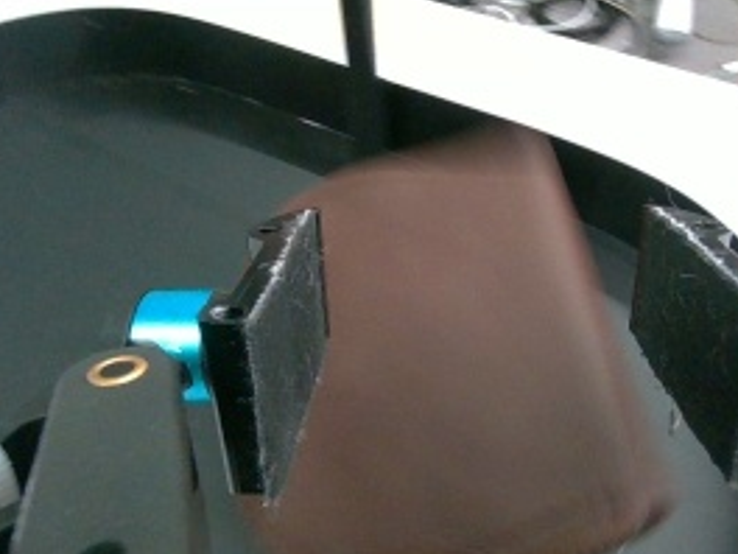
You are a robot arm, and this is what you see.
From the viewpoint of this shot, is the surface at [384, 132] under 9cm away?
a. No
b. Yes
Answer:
a
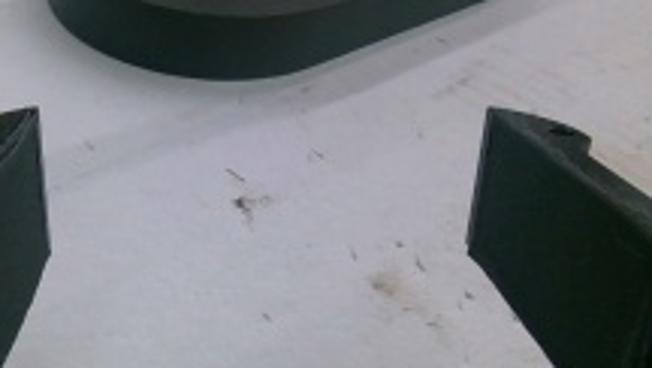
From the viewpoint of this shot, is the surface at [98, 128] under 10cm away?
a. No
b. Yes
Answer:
a
